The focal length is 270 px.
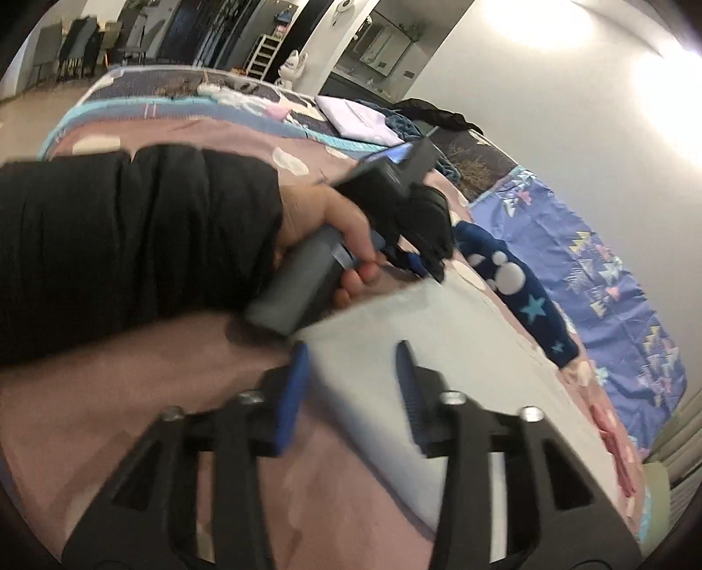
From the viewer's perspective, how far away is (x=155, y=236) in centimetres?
9.7

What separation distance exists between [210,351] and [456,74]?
1957 millimetres

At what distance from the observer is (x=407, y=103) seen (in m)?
1.31

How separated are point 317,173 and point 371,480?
1.361 feet

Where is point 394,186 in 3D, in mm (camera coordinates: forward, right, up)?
(149, 25, 54)

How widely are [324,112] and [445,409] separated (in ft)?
2.71

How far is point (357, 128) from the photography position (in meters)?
0.68

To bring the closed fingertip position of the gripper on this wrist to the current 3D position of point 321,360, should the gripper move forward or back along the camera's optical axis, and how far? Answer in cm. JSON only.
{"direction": "forward", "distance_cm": 2.1}

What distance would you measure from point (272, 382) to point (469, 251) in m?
0.50

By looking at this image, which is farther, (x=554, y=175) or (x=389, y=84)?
(x=389, y=84)

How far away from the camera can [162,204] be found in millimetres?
96

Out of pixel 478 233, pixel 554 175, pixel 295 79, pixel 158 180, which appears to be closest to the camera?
pixel 158 180

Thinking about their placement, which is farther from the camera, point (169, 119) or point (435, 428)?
point (169, 119)

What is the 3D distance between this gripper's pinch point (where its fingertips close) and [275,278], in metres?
0.06

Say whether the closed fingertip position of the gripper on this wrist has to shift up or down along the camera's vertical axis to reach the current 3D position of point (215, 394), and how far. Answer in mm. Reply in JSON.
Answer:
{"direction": "down", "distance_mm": 20}

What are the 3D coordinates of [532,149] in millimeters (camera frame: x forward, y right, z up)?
(1039, 930, 666)

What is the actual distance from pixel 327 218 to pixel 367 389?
10.5cm

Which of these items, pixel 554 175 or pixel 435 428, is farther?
pixel 554 175

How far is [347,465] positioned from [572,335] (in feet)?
2.56

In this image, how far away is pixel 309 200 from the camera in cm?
15.2

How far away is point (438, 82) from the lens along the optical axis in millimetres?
1387

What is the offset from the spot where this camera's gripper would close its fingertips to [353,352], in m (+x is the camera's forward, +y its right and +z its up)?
(0.035, 0.000, -0.010)

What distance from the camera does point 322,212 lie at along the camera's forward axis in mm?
159

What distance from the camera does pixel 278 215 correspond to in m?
0.14

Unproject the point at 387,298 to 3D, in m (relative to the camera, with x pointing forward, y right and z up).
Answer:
(0.221, 0.029, -0.017)

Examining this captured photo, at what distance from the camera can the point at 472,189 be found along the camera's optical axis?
3.508ft

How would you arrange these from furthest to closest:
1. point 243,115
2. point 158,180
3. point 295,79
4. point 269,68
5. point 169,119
point 269,68, point 295,79, point 243,115, point 169,119, point 158,180
